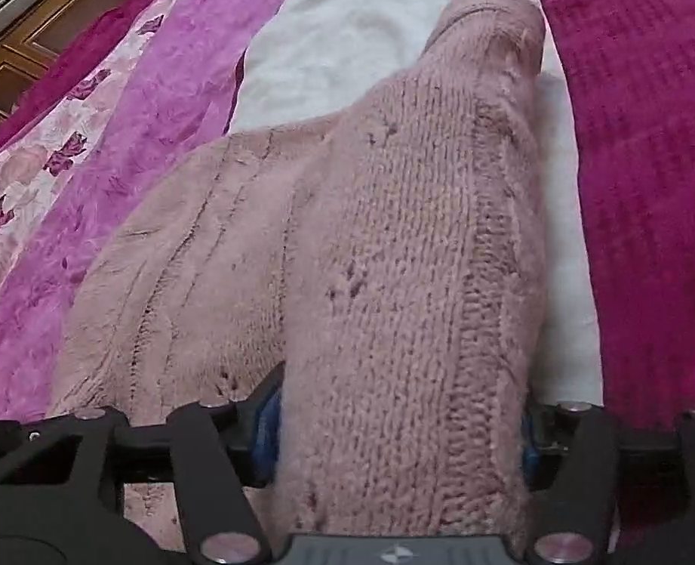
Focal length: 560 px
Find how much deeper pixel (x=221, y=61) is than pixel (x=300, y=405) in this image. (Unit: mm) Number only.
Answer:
496
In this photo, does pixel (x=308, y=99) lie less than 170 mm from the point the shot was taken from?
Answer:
No
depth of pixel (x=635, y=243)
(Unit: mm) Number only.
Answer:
149
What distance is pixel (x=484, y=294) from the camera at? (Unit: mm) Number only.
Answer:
106
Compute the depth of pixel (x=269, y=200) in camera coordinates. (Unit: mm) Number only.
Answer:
227
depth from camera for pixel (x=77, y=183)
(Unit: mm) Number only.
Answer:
688
